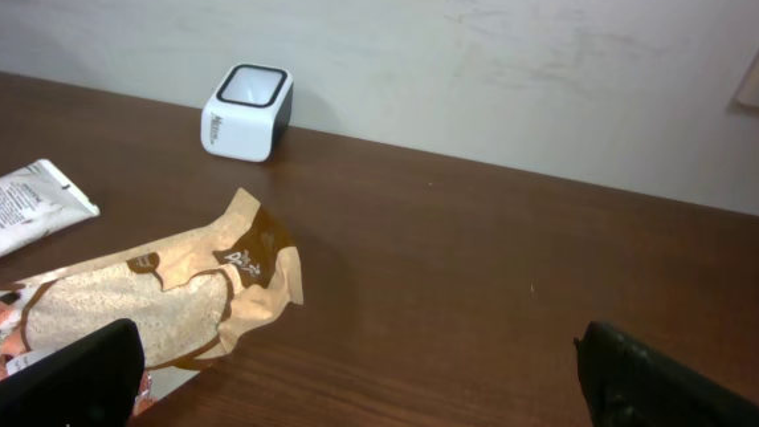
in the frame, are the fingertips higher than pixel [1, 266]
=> No.
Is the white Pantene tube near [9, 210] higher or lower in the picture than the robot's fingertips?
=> In the picture, the white Pantene tube near [9, 210] appears higher than the robot's fingertips.
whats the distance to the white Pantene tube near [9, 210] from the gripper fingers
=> Around 381mm, I'd say.
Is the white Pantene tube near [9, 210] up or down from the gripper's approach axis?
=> The gripper should go down.
